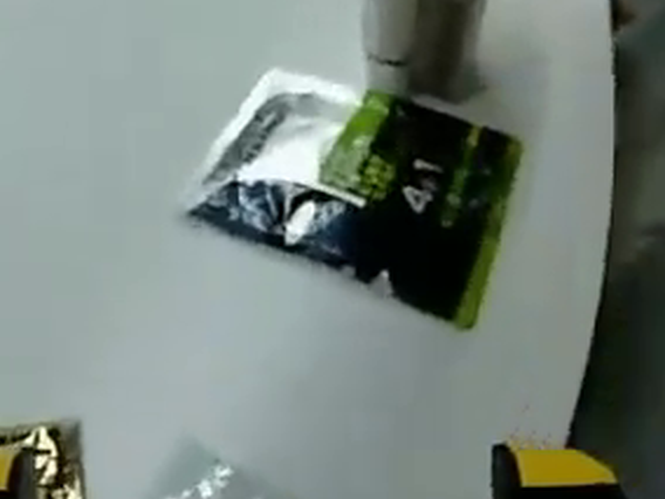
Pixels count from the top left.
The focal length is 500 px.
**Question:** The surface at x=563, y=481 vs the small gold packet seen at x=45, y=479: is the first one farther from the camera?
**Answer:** no

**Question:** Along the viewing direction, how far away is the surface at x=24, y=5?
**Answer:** 37.7 cm

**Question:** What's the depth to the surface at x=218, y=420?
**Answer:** 19.3 cm

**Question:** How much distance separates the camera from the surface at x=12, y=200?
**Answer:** 25.2 cm

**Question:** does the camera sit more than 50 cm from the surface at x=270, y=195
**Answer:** no

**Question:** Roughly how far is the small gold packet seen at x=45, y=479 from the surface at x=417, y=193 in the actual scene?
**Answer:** 22.3 cm

